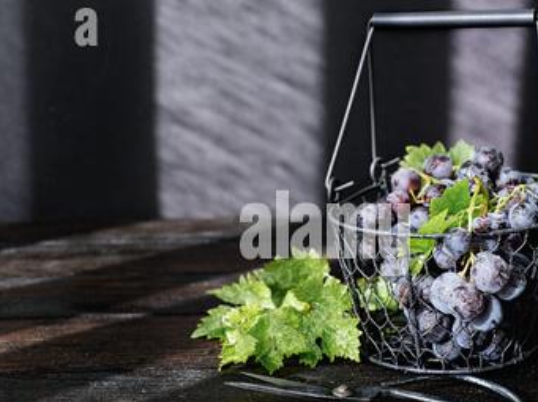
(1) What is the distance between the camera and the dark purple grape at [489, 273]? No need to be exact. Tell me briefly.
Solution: Roughly 859mm.
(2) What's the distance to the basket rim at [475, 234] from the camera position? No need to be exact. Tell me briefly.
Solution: It's about 859mm away.
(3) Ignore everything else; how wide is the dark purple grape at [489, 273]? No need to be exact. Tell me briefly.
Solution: The dark purple grape at [489, 273]: about 22mm.
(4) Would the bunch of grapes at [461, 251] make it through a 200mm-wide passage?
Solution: Yes.
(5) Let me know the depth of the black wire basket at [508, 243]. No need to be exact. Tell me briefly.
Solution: Roughly 883mm.
